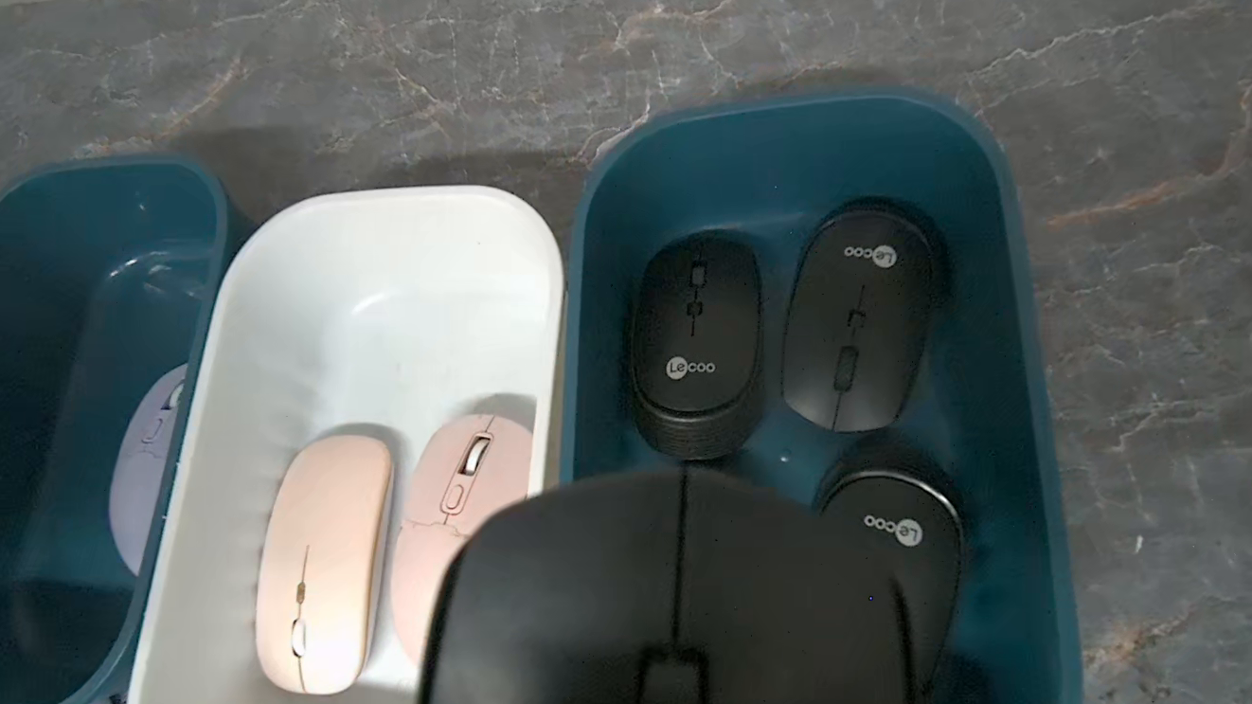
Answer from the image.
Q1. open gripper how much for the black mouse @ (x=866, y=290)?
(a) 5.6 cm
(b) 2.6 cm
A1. a

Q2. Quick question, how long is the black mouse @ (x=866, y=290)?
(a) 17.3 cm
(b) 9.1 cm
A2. b

